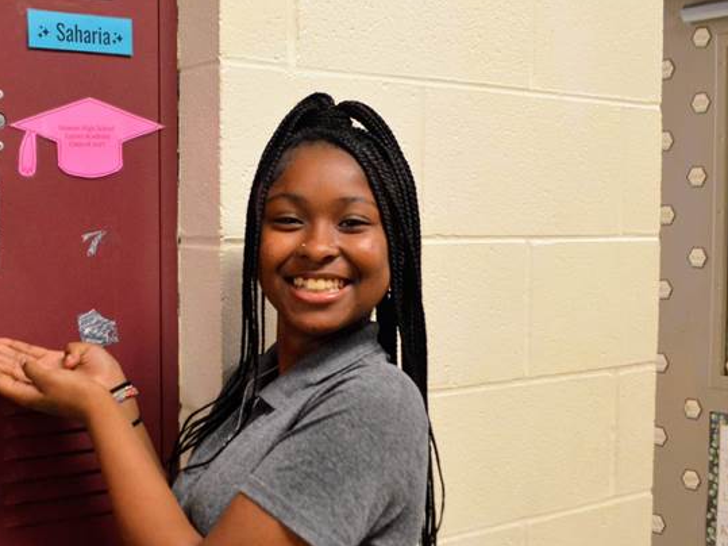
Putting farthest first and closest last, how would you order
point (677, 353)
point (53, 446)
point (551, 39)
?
point (677, 353) > point (551, 39) > point (53, 446)

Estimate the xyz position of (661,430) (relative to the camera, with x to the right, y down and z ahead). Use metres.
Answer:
(0.86, 0.46, 3.10)

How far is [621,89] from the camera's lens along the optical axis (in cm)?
184

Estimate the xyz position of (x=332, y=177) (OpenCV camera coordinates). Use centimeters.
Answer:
(-3, -10, 110)

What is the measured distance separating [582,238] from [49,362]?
0.97m

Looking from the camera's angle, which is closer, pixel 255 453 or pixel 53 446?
pixel 255 453

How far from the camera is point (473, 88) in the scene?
161 centimetres

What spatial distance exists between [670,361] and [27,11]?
7.62 ft

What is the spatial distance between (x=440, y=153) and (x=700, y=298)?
5.39 feet

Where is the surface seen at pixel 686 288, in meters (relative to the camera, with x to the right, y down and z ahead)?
(0.91, 0.04, 3.01)

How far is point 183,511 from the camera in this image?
1.09m

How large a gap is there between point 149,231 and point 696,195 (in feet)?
6.64

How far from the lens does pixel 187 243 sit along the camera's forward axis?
1.38m

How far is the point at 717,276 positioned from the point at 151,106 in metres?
2.04

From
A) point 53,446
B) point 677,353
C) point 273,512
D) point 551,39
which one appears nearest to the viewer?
point 273,512

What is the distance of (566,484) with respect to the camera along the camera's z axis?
1807mm

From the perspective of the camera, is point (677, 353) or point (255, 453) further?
point (677, 353)

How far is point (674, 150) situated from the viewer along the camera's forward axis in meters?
3.01

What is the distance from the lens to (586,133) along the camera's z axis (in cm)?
179

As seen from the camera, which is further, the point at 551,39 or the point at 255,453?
the point at 551,39

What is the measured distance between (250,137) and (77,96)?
0.77 ft

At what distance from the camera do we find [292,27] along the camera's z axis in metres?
1.38

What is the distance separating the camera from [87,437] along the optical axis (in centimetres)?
131
